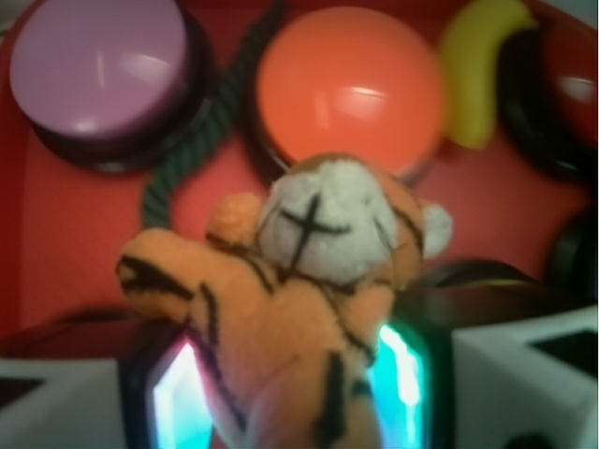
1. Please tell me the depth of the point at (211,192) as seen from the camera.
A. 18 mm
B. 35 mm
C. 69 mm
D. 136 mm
D.
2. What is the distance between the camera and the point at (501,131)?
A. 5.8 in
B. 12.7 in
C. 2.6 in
A.
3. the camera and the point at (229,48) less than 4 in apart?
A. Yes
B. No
B.
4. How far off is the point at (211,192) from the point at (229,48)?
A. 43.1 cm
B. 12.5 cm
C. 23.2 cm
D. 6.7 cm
D.
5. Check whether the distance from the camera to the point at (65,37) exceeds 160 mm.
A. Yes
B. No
B.
